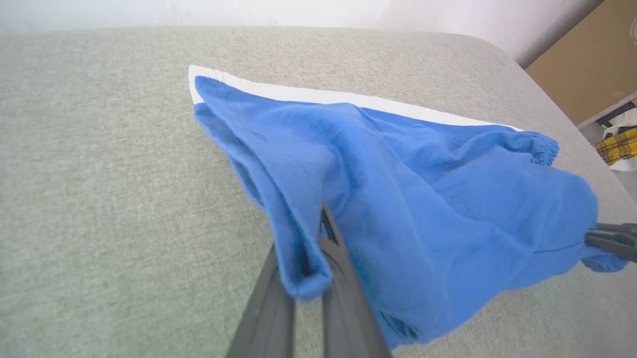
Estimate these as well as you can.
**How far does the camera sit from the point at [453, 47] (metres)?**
0.369 metres

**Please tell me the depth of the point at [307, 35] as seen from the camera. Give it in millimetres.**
289 millimetres

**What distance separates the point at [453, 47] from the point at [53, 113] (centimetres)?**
46.8 centimetres

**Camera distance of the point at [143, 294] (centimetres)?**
12.1 centimetres

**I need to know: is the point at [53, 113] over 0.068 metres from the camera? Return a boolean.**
true

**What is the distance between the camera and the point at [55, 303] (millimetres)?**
110 millimetres

